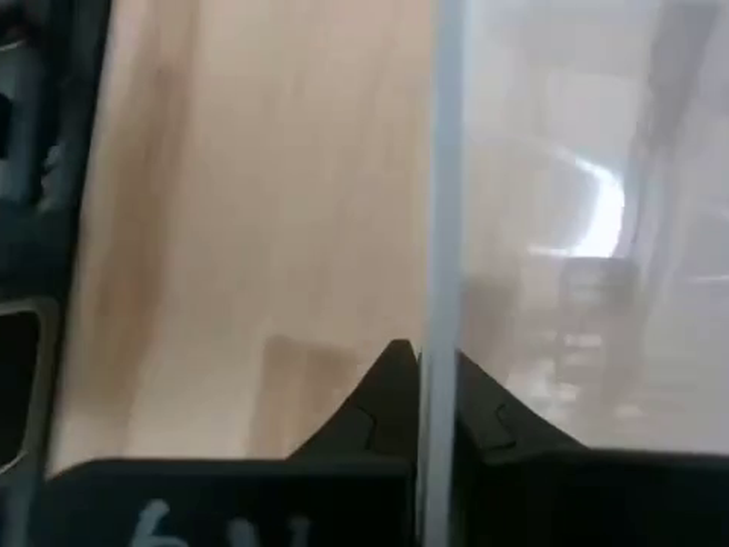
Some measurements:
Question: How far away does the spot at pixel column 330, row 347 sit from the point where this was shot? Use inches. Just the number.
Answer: 5.0

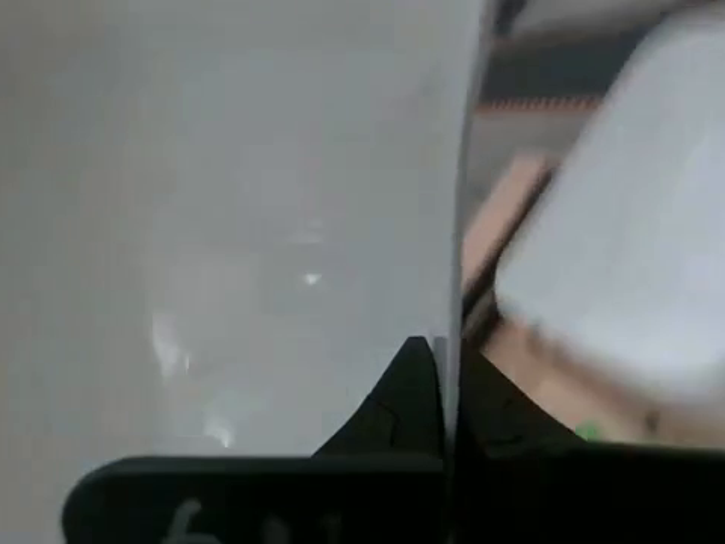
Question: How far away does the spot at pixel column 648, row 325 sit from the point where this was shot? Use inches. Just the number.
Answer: 9.9

